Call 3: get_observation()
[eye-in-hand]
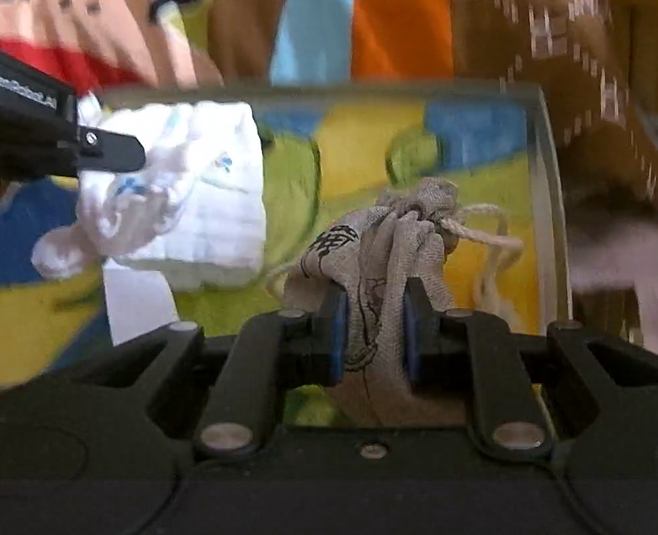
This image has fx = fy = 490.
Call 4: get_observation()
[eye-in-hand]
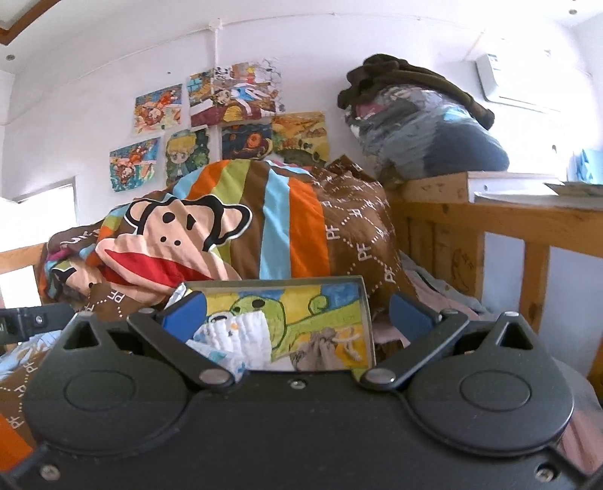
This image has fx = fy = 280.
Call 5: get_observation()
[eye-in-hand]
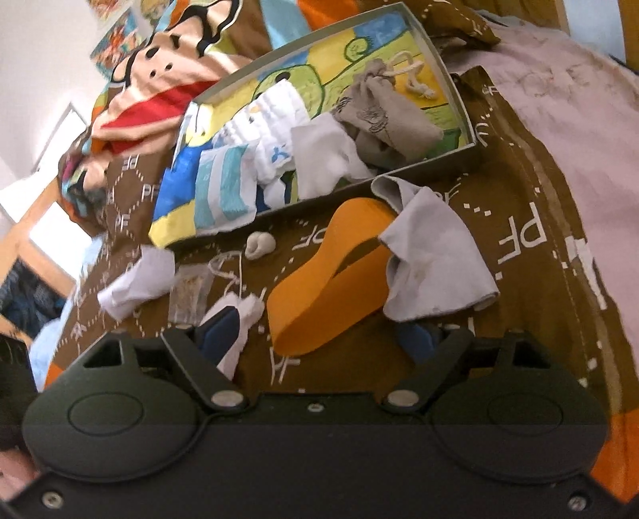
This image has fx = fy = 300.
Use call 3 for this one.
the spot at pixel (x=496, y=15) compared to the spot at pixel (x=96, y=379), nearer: The spot at pixel (x=96, y=379)
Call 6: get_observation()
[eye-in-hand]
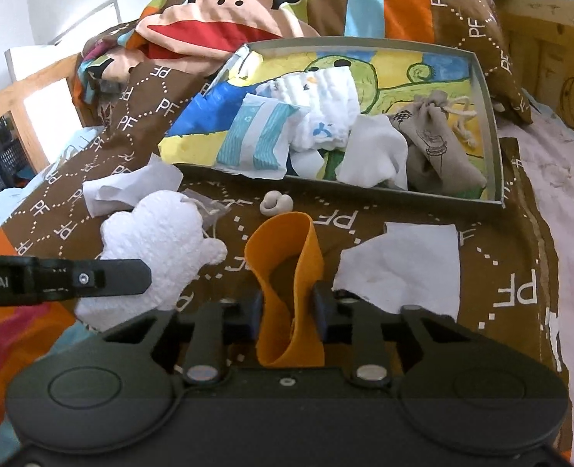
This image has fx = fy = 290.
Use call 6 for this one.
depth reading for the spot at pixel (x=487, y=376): 4.7 centimetres
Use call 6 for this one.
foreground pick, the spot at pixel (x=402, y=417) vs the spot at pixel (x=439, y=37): The spot at pixel (x=402, y=417)
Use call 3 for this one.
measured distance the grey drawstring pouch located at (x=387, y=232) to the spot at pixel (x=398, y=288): 2.0 centimetres
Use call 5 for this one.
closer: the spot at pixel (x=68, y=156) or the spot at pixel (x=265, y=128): The spot at pixel (x=265, y=128)
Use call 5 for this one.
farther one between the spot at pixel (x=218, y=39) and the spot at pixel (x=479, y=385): The spot at pixel (x=218, y=39)
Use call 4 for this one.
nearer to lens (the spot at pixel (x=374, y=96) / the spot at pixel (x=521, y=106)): The spot at pixel (x=374, y=96)
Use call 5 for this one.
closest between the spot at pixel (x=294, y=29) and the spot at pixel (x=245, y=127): The spot at pixel (x=245, y=127)
